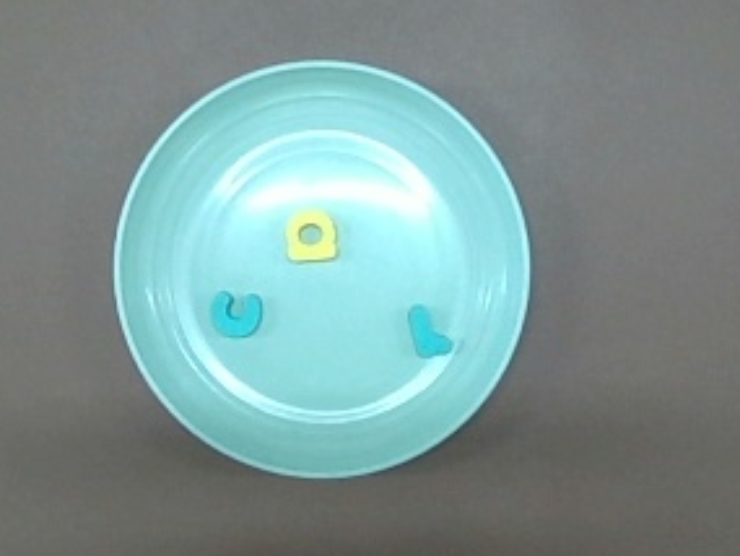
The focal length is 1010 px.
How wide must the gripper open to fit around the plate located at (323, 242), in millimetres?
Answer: 198 mm.
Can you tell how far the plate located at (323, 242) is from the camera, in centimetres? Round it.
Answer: 49 cm.
